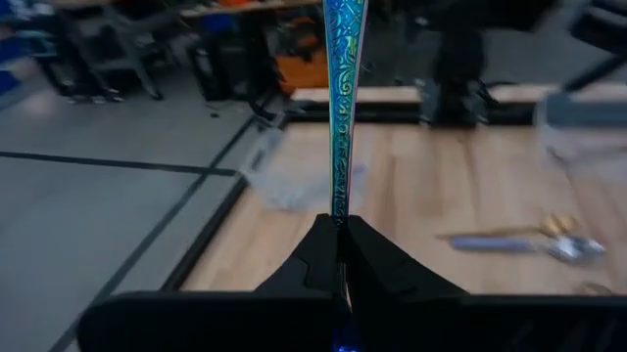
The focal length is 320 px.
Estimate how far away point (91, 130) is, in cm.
303.4
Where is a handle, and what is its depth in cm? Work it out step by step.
Location: (464, 243)
Edges: (451, 242), (533, 246)
Apparent size = sqrt((533 - 451)^2 + (246 - 242)^2) = 82 px
Real size: about 10.2 cm
Distance from the camera = focal length * real size / apparent size = 320 * 10.2 / 82 = 39.8 cm
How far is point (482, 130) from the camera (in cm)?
62.8
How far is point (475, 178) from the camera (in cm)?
52.6
